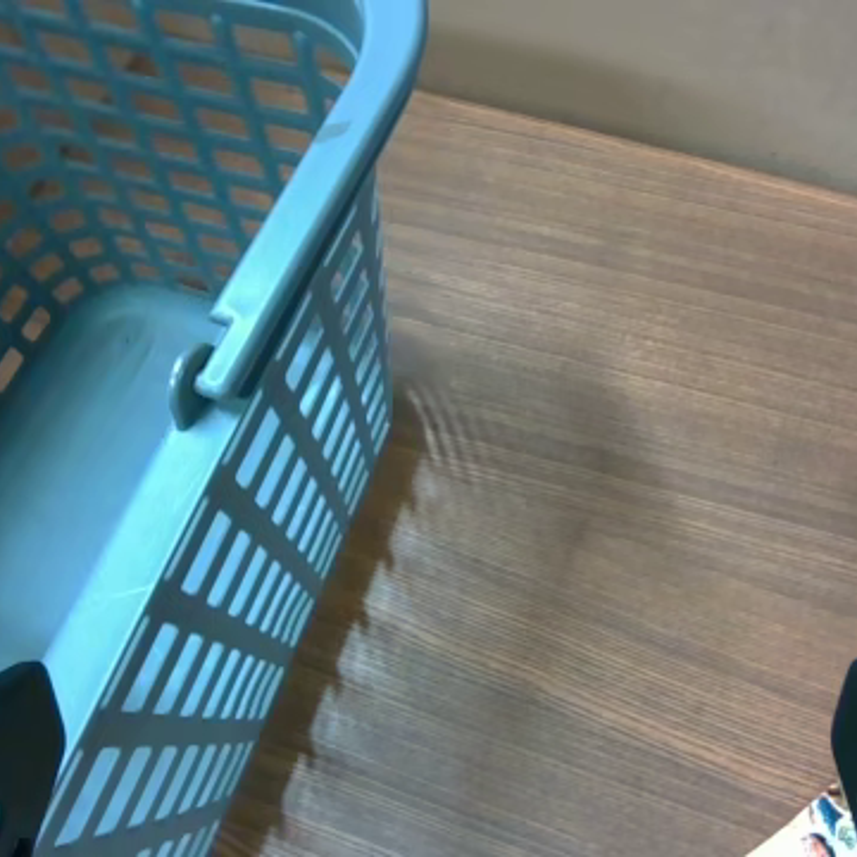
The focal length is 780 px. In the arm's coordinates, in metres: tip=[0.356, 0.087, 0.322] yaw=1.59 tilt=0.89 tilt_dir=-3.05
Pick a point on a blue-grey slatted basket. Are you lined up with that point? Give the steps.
Blue-grey slatted basket: pixel (263, 313)
Going straight down, the gripper lands at: (507, 764)
Offset right in the picture ≈ -0.050 m
Offset up in the picture ≈ 0.094 m
Picture right, in the arm's axes = (cos(yaw), sin(yaw)) = (cos(1.59), sin(1.59)) = (-0.019, 1.000)
Picture up, in the arm's axes = (-sin(yaw), cos(yaw)) = (-1.000, -0.019)
Move = offset right * picture right + offset up * picture up = -0.050 * (-0.019, 1.000) + 0.094 * (-1.000, -0.019) = (-0.093, -0.052) m
Target = tip + move = (0.356, 0.087) + (-0.093, -0.052) = (0.263, 0.035) m
Length of the move = sqrt((-0.093)^2 + (-0.052)^2) = 0.107 m
Lined up (within 0.02 m)? 0.107 >= 0.02, so no
